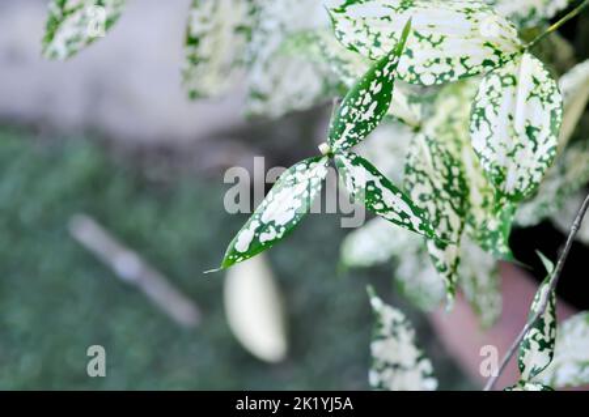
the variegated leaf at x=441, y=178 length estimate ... 9.3 cm
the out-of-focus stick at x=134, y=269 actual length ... 12.6 cm
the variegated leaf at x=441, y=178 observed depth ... 61.1 cm
